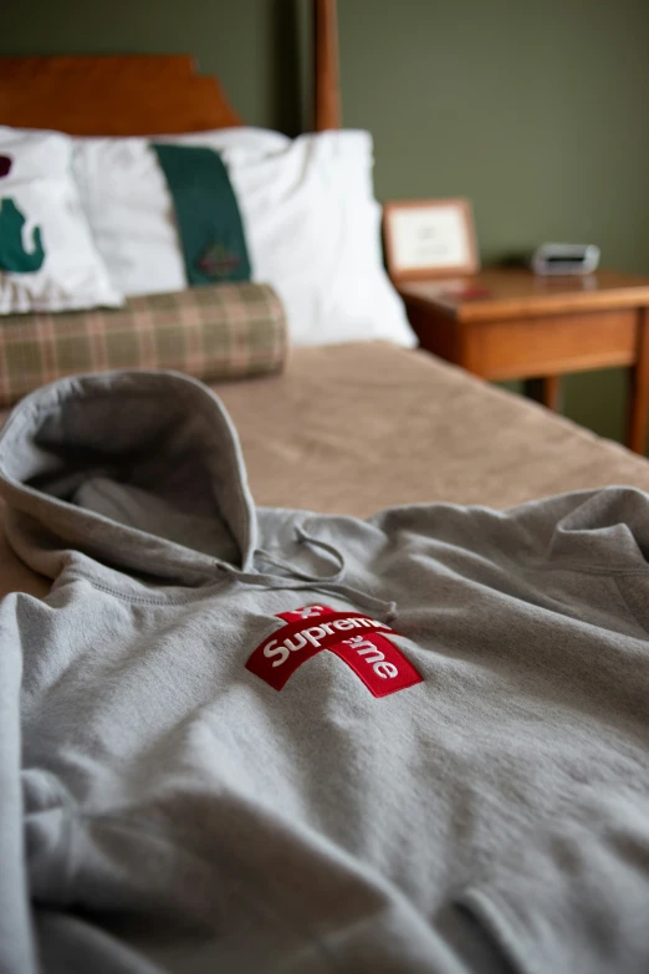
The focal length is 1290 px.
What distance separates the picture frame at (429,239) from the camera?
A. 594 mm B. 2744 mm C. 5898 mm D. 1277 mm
B

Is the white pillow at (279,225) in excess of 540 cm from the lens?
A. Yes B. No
B

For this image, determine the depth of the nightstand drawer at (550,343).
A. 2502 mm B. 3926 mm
A

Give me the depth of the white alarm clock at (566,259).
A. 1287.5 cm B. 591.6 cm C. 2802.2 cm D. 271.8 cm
D

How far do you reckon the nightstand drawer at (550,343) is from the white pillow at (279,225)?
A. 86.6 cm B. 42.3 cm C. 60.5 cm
C

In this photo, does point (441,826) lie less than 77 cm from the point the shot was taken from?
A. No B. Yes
A

